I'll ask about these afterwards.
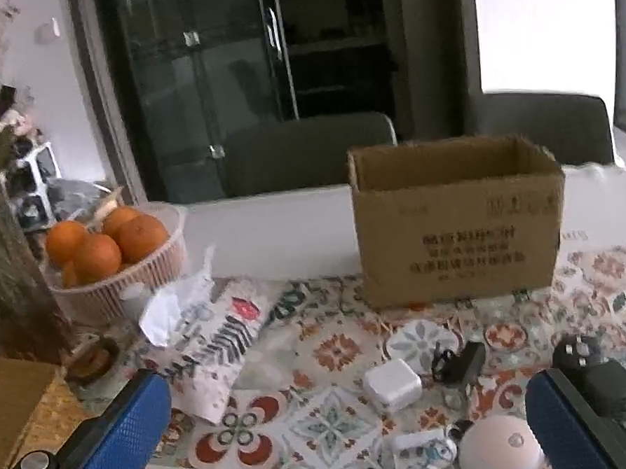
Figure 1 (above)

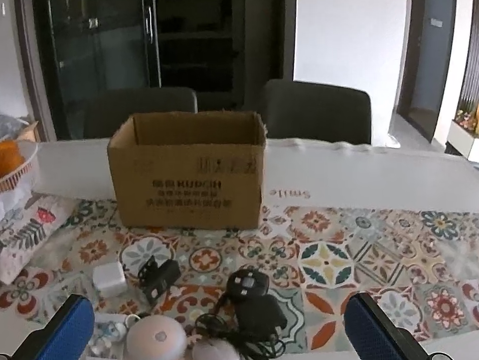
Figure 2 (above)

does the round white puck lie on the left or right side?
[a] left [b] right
[a] left
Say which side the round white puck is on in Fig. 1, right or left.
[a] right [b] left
[a] right
